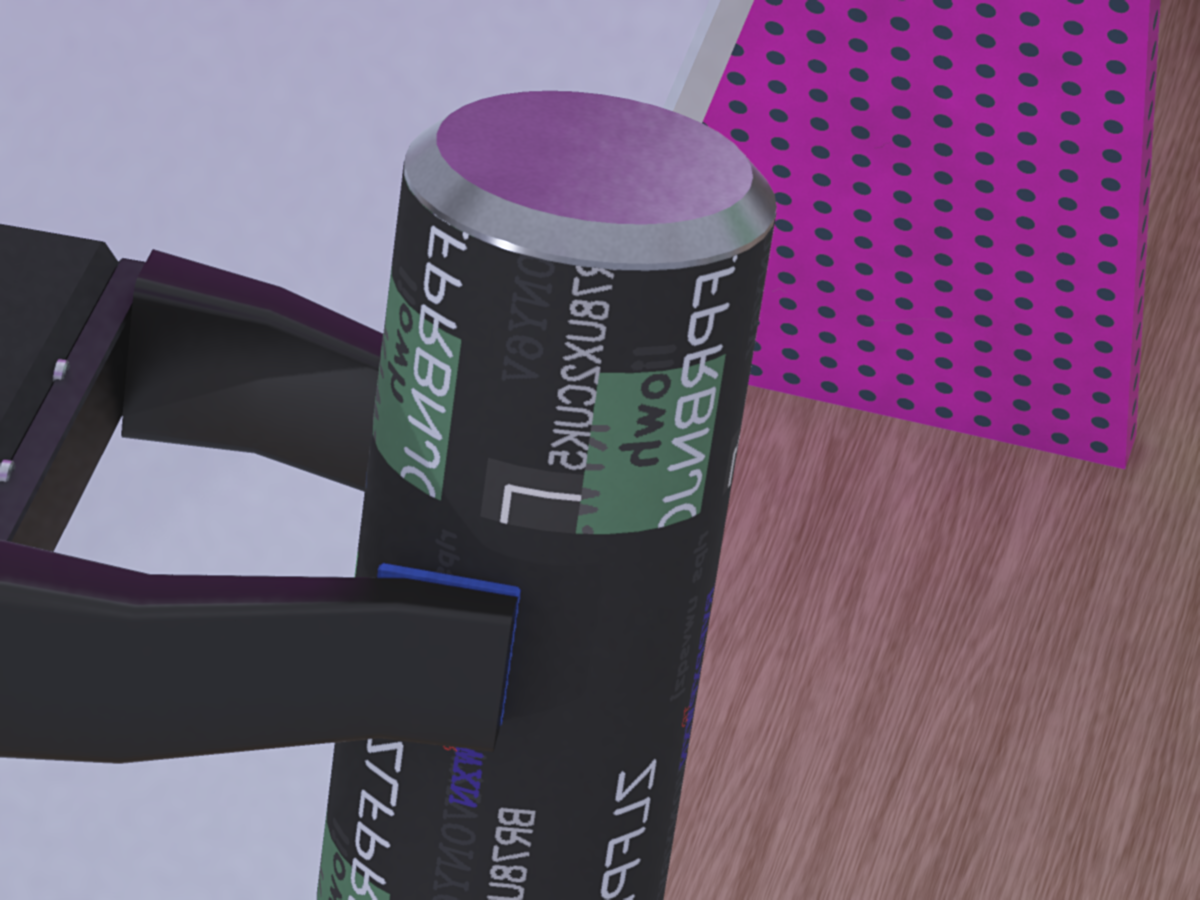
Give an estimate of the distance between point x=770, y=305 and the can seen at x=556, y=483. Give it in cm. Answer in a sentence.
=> They're about 130.3 cm apart.
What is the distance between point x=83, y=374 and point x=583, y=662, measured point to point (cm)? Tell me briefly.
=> Looks like 9.4 cm.
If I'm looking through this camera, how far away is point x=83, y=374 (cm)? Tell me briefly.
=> Looks like 64.5 cm.
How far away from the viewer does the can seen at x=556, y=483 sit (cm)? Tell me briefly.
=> 59.4 cm.
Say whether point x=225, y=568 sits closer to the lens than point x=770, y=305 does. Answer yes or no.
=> yes
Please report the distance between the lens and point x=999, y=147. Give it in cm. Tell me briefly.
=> About 175.7 cm from the camera.
